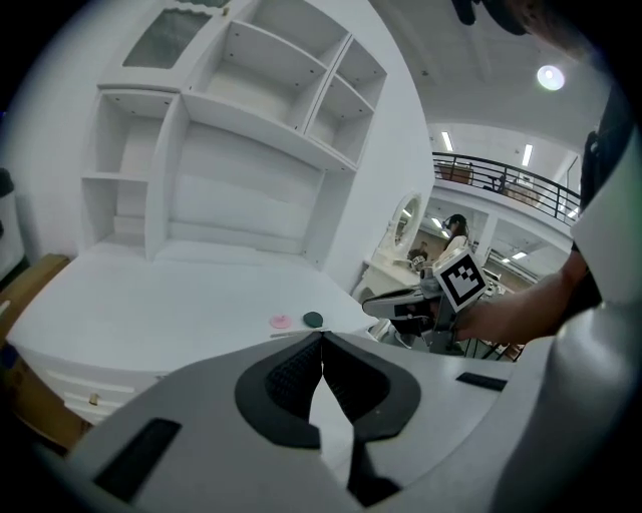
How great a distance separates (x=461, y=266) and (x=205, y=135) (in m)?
0.872

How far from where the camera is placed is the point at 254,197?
656mm

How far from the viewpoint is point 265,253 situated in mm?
737

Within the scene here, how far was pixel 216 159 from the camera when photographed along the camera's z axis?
19.59 inches

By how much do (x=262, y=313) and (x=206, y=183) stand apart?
23.08 inches

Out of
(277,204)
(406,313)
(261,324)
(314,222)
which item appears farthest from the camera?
(314,222)

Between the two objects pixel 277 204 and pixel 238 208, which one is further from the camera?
pixel 277 204

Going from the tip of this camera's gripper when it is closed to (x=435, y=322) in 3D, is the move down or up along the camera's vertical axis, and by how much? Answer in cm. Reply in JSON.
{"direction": "down", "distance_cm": 3.8}

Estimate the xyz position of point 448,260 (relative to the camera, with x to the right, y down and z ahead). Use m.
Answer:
(0.178, 0.004, 0.173)

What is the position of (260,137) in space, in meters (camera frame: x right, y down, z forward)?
(-0.249, -0.499, 0.510)

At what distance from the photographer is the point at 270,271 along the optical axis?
590 mm

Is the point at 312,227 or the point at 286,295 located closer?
the point at 286,295

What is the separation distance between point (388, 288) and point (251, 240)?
1093mm

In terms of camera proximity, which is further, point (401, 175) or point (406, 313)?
point (401, 175)

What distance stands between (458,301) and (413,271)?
1756 mm

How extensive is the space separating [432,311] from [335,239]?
57.5cm

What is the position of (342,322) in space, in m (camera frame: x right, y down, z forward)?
(0.068, 0.197, 0.436)

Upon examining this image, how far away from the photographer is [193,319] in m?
0.253

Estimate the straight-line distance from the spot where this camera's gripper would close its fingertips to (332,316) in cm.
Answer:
36.2

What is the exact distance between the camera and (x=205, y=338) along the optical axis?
22.9 centimetres

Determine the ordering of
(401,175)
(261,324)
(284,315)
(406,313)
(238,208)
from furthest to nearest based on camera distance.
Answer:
(401,175) > (238,208) > (284,315) > (261,324) > (406,313)

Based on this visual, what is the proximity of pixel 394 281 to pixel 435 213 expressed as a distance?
4.671m

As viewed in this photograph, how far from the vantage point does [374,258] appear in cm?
144.3

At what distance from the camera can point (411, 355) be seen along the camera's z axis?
0.199ft

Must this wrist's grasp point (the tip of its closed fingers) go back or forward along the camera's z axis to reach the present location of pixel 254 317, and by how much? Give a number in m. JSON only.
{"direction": "forward", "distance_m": 0.225}

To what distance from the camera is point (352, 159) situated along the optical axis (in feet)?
2.039

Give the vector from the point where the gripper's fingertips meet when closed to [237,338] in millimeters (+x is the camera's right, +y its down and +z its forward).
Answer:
(-175, 110, 153)
